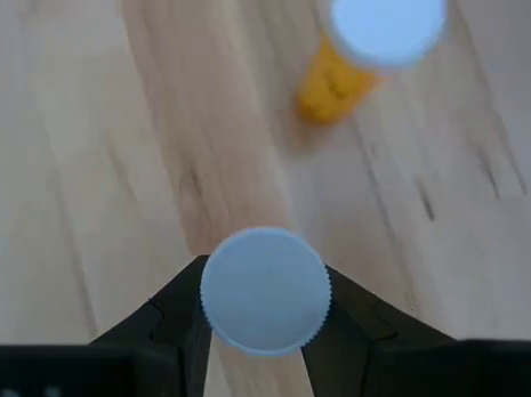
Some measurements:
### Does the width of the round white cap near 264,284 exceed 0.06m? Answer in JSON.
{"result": false}

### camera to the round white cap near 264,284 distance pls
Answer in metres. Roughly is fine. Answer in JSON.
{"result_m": 0.08}

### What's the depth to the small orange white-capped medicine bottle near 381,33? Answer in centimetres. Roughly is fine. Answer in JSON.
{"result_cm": 9}

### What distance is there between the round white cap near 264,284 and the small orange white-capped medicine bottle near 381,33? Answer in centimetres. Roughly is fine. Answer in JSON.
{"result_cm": 7}

